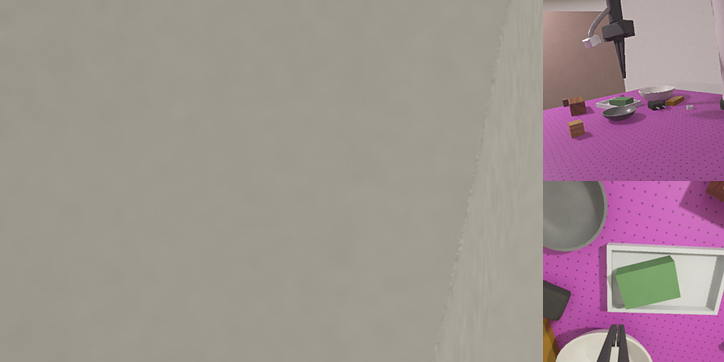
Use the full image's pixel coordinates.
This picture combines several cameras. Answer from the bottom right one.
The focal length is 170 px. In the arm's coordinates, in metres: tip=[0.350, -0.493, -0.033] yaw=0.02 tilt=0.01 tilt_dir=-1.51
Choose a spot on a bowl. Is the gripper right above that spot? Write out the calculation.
Bowl: pixel (559, 211)
Where the gripper would land: (622, 287)
Error right in the image ≈ -0.066 m
Error up in the image ≈ 0.077 m
Image right, in the arm's axes = (cos(yaw), sin(yaw)) = (cos(0.02), sin(0.02)) = (1.000, 0.020)
Image up, in the arm's axes = (-sin(yaw), cos(yaw)) = (-0.020, 1.000)
Move = error right × image right + error up × image up = -0.066 × (1.000, 0.020) + 0.077 × (-0.020, 1.000) = (-0.068, 0.076) m
Target = tip + move = (0.350, -0.493) + (-0.068, 0.076) = (0.282, -0.417) m
Length of the move = √((-0.068)² + 0.076²) = 0.102 m
Lined up (within 0.02 m)? 0.102 ≥ 0.02, so no
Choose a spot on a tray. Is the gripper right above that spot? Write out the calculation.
Tray: pixel (691, 273)
Where the gripper would land: (622, 287)
Error right in the image ≈ 0.084 m
Error up in the image ≈ 0.007 m
Image right, in the arm's axes = (cos(yaw), sin(yaw)) = (cos(0.02), sin(0.02)) = (1.000, 0.020)
Image up, in the arm's axes = (-sin(yaw), cos(yaw)) = (-0.020, 1.000)
Move = error right × image right + error up × image up = 0.084 × (1.000, 0.020) + 0.007 × (-0.020, 1.000) = (0.084, 0.009) m
Target = tip + move = (0.350, -0.493) + (0.084, 0.009) = (0.434, -0.484) m
Length of the move = √(0.084² + 0.009²) = 0.084 m
Lined up (within 0.02 m)? 0.084 ≥ 0.02, so no
